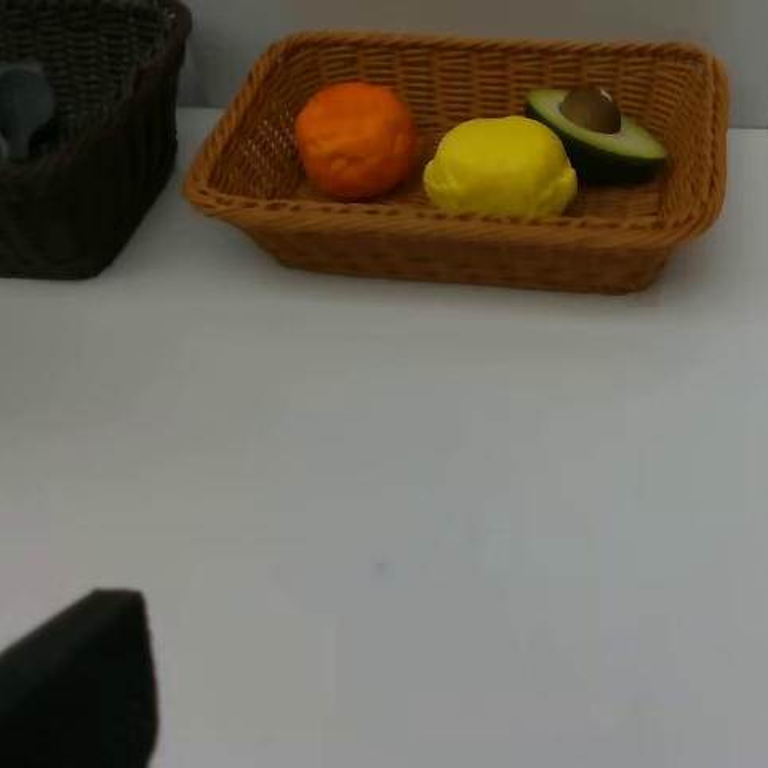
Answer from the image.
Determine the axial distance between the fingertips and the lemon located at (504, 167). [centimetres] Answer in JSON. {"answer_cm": 44}
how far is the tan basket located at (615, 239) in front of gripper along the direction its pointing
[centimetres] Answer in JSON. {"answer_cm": 38}
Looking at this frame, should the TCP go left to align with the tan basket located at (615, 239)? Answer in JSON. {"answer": false}
